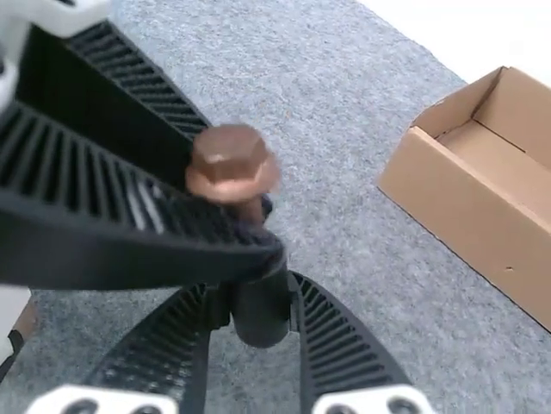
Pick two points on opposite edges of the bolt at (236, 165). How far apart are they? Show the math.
Physical size ≈ 1.9 cm
Edges: (219, 202), (254, 128)
Size in the image = √((254 − 219)² + (202 − 128)²) = 82 px
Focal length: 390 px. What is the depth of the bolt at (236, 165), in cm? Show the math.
Distance from the camera = focal length × physical size ÷ size in the image = 390 × 1.9 ÷ 82 = 9.0 cm
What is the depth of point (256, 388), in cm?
22.1
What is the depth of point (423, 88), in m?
0.457
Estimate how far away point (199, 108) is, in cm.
35.4
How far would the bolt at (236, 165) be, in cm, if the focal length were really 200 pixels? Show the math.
Distance from the camera = focal length × physical size ÷ size in the image = 200 × 1.9 ÷ 82 = 4.6 cm
